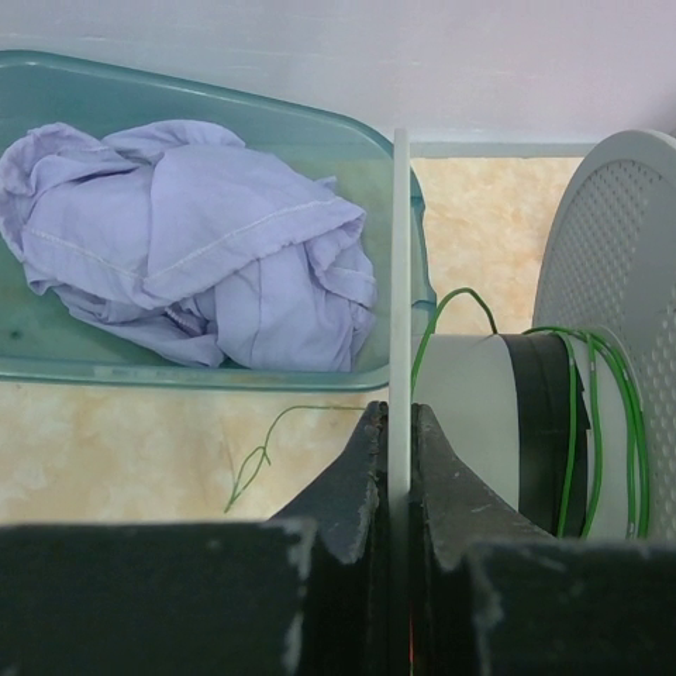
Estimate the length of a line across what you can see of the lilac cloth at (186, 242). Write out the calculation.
Physical size ≈ 26.2 cm
Edge pixels: (1, 232), (362, 253)
Size in the image = √((362 − 1)² + (253 − 232)²) = 362 px
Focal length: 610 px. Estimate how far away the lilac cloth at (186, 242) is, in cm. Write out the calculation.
Distance = focal length × physical size / size in the image = 610 × 26.2 / 362 = 44.1 cm
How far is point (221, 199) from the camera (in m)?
0.44
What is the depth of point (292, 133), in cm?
52.4
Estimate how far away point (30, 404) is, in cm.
42.3
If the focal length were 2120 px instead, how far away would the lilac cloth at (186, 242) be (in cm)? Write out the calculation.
Distance = focal length × physical size / size in the image = 2120 × 26.2 / 362 = 153.4 cm
